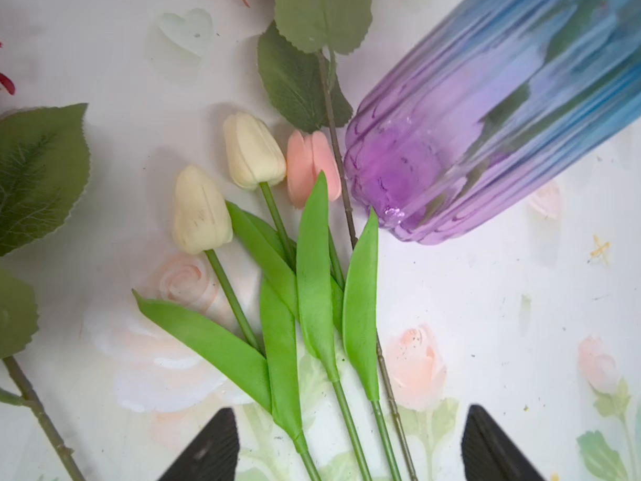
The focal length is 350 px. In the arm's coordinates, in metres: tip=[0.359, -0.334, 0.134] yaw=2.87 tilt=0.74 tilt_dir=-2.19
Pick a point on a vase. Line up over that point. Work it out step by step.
Vase: pixel (611, 11)
Spot straight below the gripper: (296, 370)
Gap right in the picture: about 0.063 m
Gap up in the picture: about 0.105 m
Picture right, in the arm's axes = (cos(yaw), sin(yaw)) = (cos(2.87), sin(2.87)) = (-0.963, 0.268)
Picture up, in the arm's axes = (-sin(yaw), cos(yaw)) = (-0.268, -0.963)
Move = gap right * picture right + gap up * picture up = 0.063 * (-0.963, 0.268) + 0.105 * (-0.268, -0.963) = (-0.089, -0.084) m
Target = tip + move = (0.359, -0.334) + (-0.089, -0.084) = (0.270, -0.418) m
Distance to move = sqrt((-0.089)^2 + (-0.084)^2) = 0.122 m
Lined up before the move (within 0.02 m)? 0.122 >= 0.02, so no
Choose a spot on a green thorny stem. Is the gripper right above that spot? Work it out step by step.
Green thorny stem: pixel (328, 105)
Spot straight below the gripper: (296, 370)
Gap right in the picture: about 0.016 m
Gap up in the picture: about 0.153 m
Picture right, in the arm's axes = (cos(yaw), sin(yaw)) = (cos(2.87), sin(2.87)) = (-0.963, 0.268)
Picture up, in the arm's axes = (-sin(yaw), cos(yaw)) = (-0.268, -0.963)
Move = gap right * picture right + gap up * picture up = 0.016 * (-0.963, 0.268) + 0.153 * (-0.268, -0.963) = (-0.056, -0.143) m
Target = tip + move = (0.359, -0.334) + (-0.056, -0.143) = (0.303, -0.477) m
Distance to move = sqrt((-0.056)^2 + (-0.143)^2) = 0.154 m
Lined up (within 0.02 m)? 0.154 >= 0.02, so no
